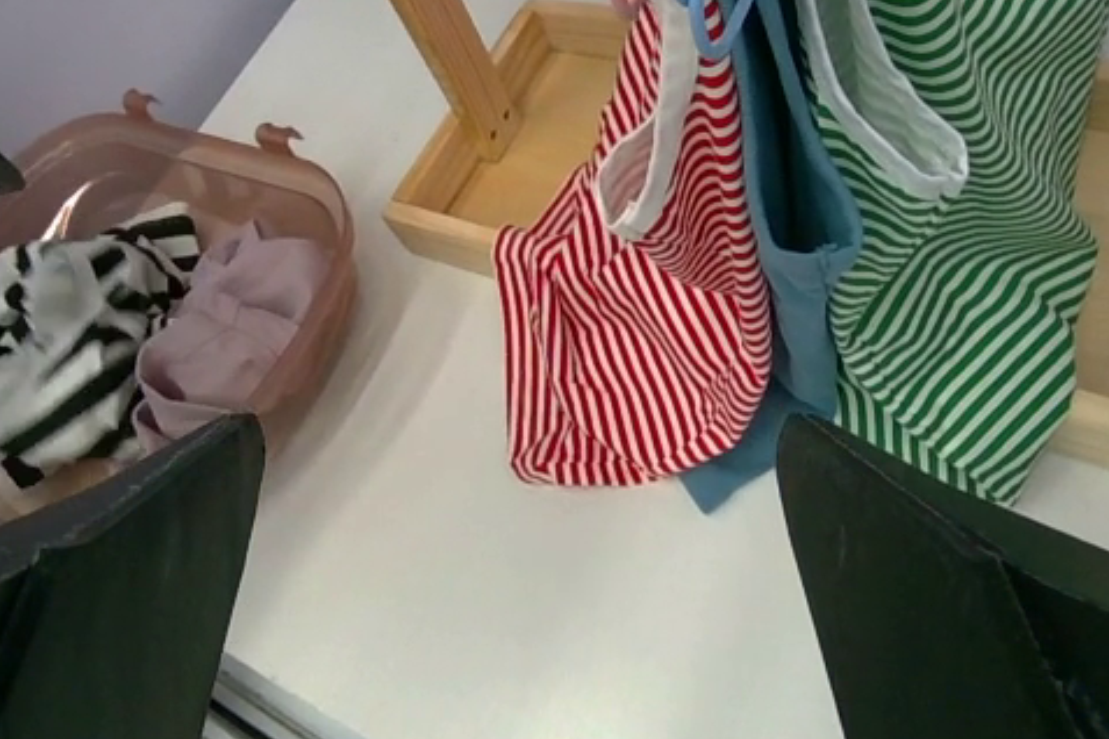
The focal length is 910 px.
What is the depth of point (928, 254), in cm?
45.4
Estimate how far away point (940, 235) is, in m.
0.447
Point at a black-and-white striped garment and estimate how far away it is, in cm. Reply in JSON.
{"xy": [36, 345], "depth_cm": 67.3}
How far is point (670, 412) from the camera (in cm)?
55.0
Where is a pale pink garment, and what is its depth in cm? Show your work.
Location: (256, 280)
Edges: (147, 449), (284, 238)
Size in pixels = √((284 - 147)² + (449 - 238)²) = 252 px
Actual size ≈ 17.4 cm
Distance from the camera = focal length · actual size / size in pixels = 910 · 17.4 / 252 = 62.8 cm
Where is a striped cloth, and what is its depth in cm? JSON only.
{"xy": [635, 321], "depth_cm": 57.4}
